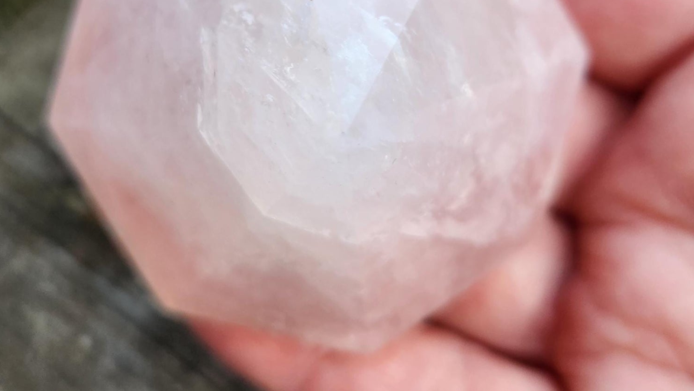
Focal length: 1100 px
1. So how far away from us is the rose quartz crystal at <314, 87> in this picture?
111 millimetres
